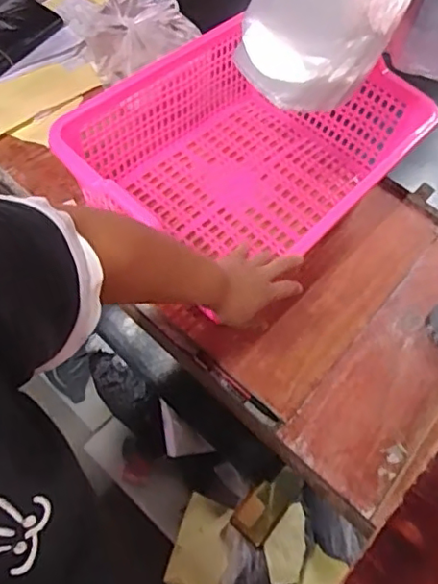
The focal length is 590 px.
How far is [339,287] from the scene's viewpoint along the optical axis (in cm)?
90.8

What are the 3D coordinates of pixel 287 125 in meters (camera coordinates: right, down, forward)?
(0.127, -0.314, 1.059)

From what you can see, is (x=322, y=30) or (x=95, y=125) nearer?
(x=322, y=30)

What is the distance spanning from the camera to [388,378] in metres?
0.85

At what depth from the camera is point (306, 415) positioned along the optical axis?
80.2cm

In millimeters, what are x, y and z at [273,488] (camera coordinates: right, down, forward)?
(103, 371, 1215)

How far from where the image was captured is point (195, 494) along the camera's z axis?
4.036 ft

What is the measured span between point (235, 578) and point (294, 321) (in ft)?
1.86

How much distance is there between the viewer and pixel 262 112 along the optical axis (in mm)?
1071

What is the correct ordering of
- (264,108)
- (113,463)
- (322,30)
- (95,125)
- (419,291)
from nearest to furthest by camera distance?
(322,30) → (95,125) → (419,291) → (264,108) → (113,463)

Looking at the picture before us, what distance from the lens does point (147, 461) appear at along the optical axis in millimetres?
1252

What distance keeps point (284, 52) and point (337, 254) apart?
1.284 feet

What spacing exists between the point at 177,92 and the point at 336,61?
1.234 ft

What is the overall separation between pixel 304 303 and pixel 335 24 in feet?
1.37

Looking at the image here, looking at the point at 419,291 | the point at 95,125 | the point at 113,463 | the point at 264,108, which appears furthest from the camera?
the point at 113,463

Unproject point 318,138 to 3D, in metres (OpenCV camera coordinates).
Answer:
(0.181, -0.286, 1.052)

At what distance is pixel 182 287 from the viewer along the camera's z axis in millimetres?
524

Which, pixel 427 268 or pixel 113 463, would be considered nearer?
pixel 427 268

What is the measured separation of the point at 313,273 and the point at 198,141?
317 millimetres

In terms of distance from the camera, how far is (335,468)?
780 millimetres

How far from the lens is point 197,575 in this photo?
1174mm

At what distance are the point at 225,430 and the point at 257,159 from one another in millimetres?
566

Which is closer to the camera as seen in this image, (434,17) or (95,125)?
(434,17)
